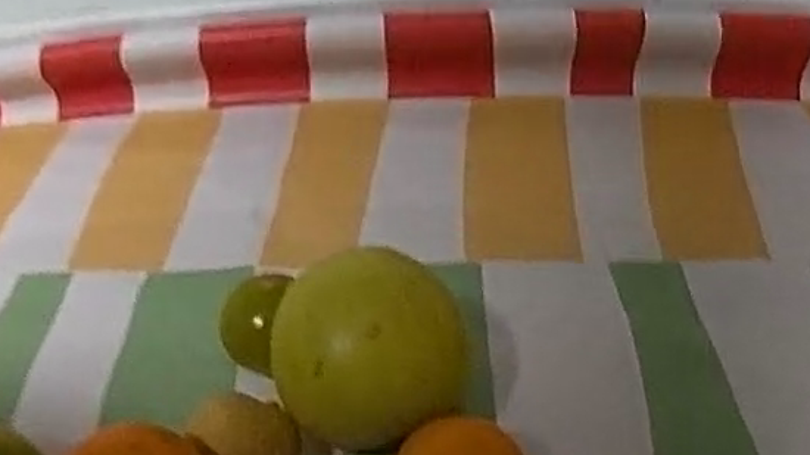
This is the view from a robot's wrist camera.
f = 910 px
Prompt: Does the large yellow-green fruit seen at x=365, y=330 surpass 0.8 inches in width? Return JSON.
Response: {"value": true}

